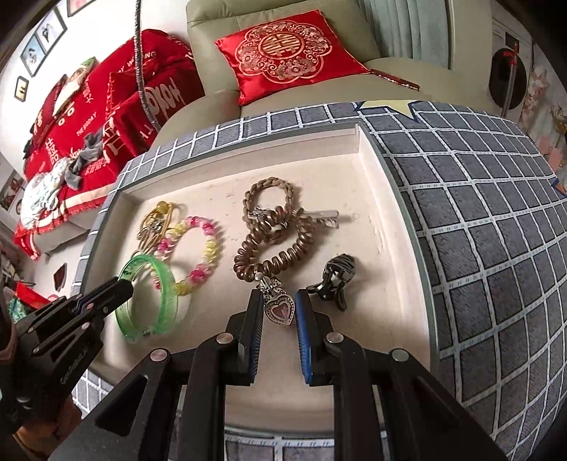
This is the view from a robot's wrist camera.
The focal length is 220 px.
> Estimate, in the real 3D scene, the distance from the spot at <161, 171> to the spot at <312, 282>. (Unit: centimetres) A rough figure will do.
19 centimeters
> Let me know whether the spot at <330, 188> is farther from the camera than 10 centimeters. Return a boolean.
true
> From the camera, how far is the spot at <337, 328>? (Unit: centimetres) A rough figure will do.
12 centimeters
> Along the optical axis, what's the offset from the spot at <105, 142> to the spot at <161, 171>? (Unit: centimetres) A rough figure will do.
-34 centimeters
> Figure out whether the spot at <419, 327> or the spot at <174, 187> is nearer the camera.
the spot at <419, 327>
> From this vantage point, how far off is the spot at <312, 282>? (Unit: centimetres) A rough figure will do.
14 centimeters
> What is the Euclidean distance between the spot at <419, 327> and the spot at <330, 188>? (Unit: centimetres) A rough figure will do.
12 centimeters
